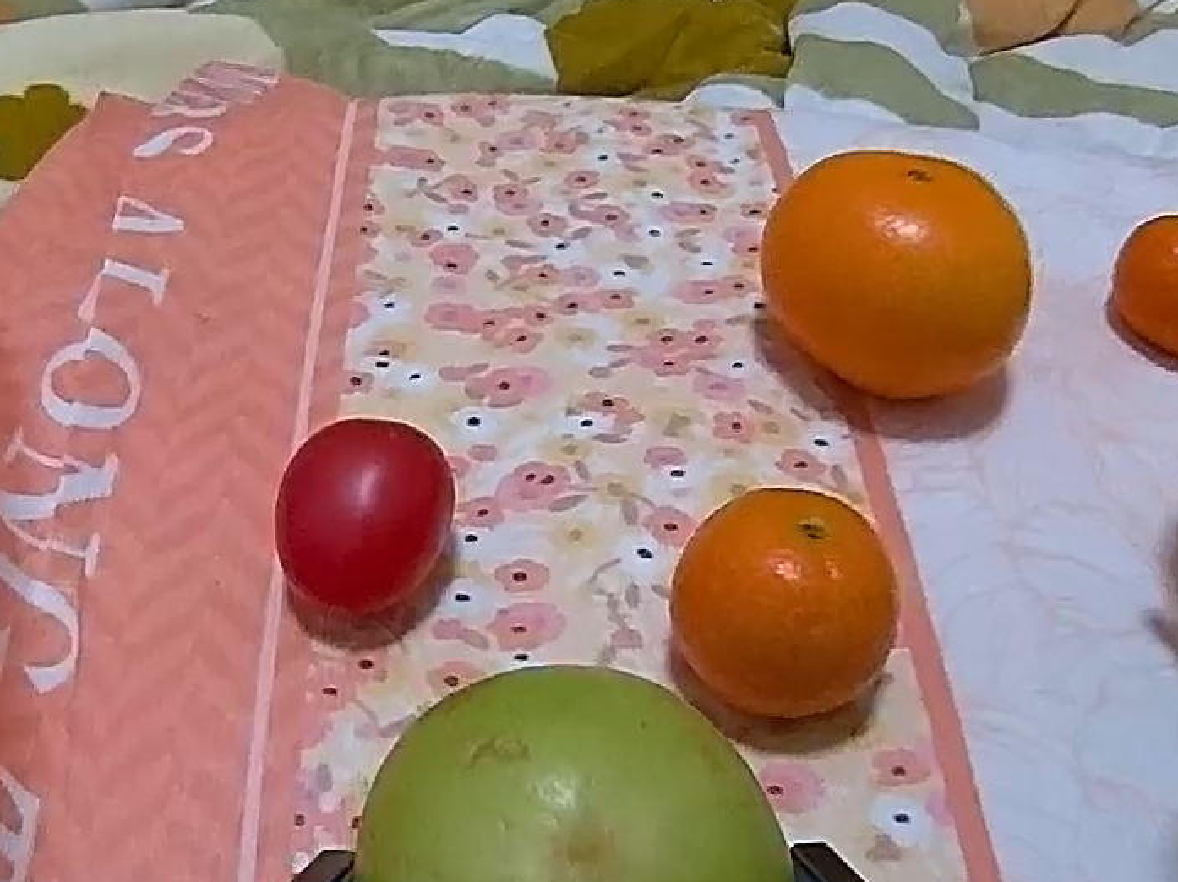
### Moving a pointer leftward across the image, is the small orange near (x=779, y=583) reached after the round green apple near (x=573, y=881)?
No

### Starting at the small orange near (x=779, y=583) and applying the offset to the round green apple twice, on which side of the round green apple do you land, right or left?
Left

### With a depth crop keeping only points farther than some threshold, which of the round green apple or the small orange near (x=779, y=583) could be kept while the other is removed?
The small orange

### Considering only the small orange near (x=779, y=583) and the round green apple, is the round green apple in the foreground or the background?
The foreground

